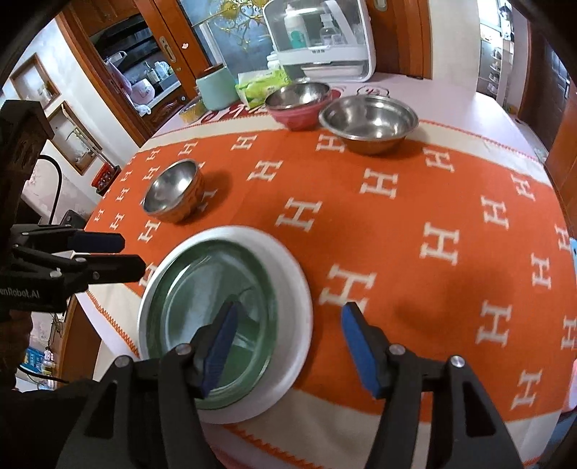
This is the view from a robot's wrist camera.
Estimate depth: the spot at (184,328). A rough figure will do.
0.22 meters.
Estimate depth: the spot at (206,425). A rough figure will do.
0.17 meters.
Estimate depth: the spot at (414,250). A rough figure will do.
0.21 meters.
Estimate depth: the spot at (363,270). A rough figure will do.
0.21 meters.
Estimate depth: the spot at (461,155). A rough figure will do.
0.25 meters.
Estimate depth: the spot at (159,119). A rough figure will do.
1.22 meters.
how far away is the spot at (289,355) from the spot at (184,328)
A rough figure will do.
0.12 meters.
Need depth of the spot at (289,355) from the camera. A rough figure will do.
0.18 meters.
